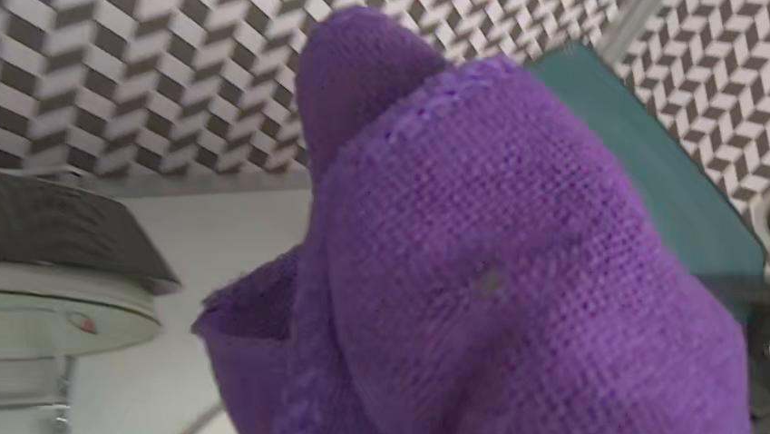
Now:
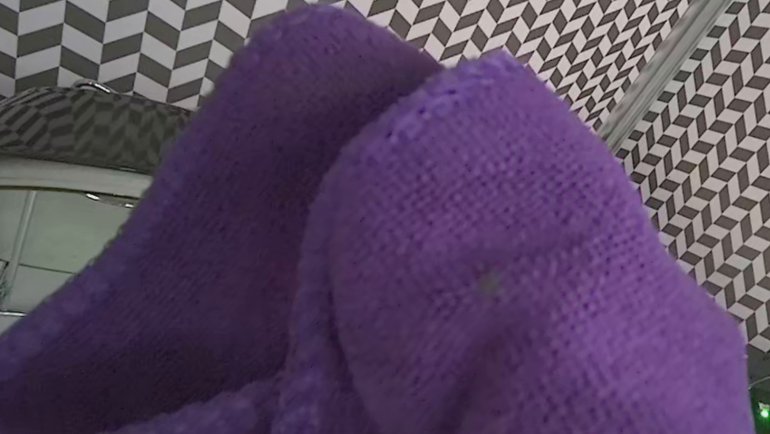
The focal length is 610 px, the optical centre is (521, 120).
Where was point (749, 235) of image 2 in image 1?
hidden
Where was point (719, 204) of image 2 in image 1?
hidden
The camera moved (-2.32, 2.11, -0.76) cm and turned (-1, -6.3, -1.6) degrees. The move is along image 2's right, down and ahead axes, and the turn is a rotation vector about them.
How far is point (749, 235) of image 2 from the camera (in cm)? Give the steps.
Same point in image 1: hidden, so can't triangulate
Estimated depth ≈ 83.4 cm
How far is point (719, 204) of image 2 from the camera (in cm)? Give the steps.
Same point in image 1: hidden, so can't triangulate
Estimated depth ≈ 86.0 cm
